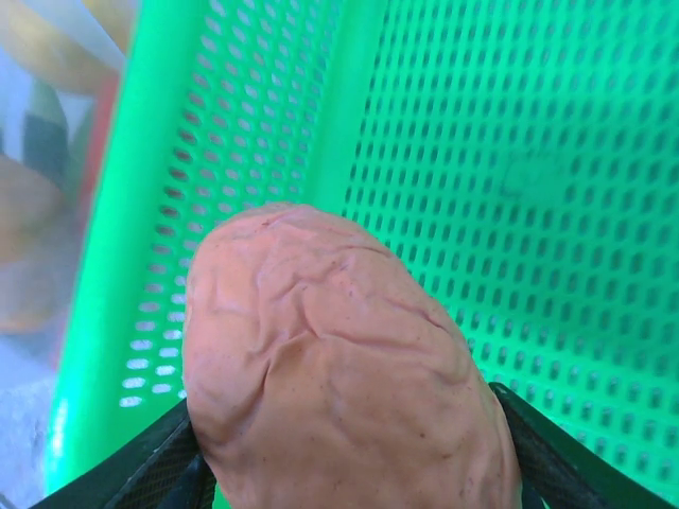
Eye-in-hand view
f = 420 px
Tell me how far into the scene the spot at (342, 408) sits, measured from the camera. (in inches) The depth is 2.7 inches.
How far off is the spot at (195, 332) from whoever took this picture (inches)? Roughly 3.2 inches.
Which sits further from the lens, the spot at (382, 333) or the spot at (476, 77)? The spot at (476, 77) is further away.
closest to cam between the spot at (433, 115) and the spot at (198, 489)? Should be the spot at (198, 489).
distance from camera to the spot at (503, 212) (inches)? Approximately 7.0 inches.
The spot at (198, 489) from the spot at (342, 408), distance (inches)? Looks like 1.5 inches.
